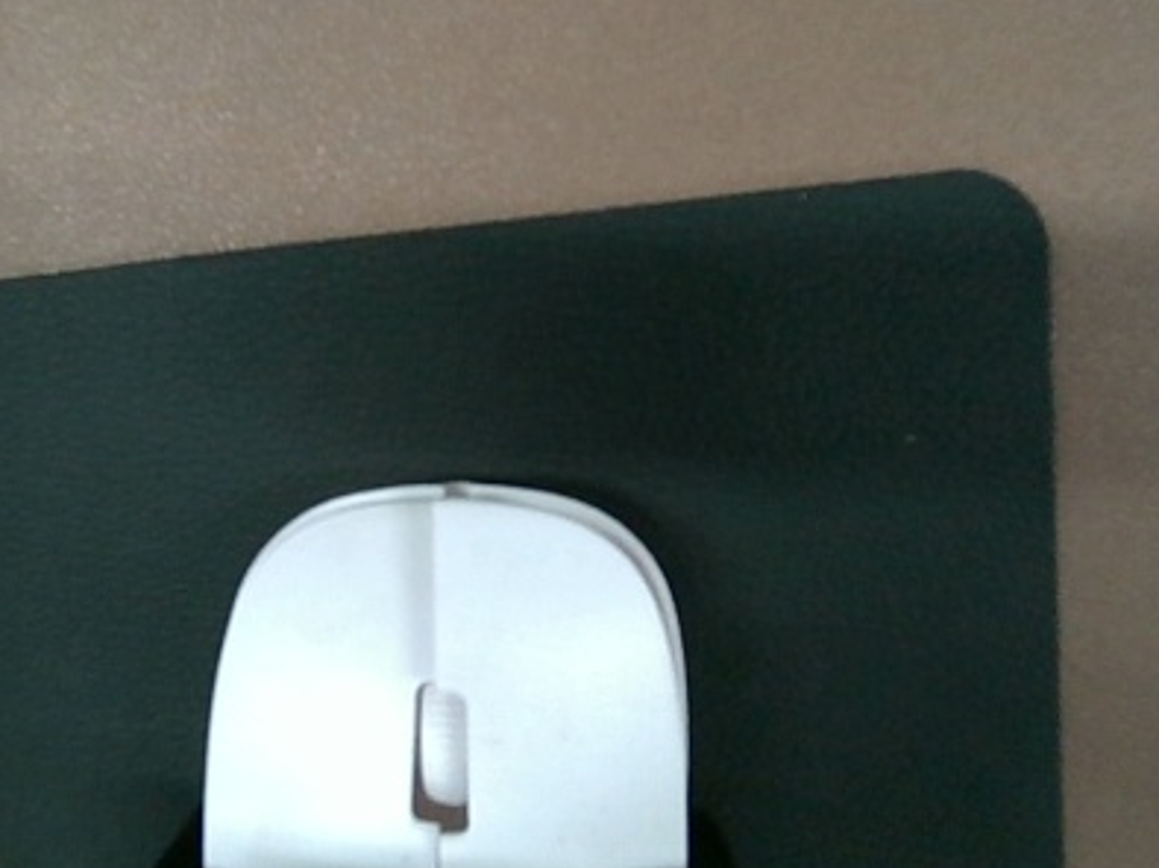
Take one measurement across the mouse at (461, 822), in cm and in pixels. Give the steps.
True span ≈ 5.4 cm
Endpoints: (203, 822), (685, 822)
Apparent span = 685 − 203 = 482 px
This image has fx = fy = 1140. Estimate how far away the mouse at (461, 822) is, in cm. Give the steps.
Distance = focal length × true span / apparent span = 1140 × 5.4 / 482 = 12.8 cm
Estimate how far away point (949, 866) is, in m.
0.155
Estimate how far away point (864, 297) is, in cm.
14.3
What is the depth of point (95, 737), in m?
0.158
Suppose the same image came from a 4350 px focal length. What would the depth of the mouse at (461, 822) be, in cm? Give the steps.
Distance = focal length × true span / apparent span = 4350 × 5.4 / 482 = 48.7 cm
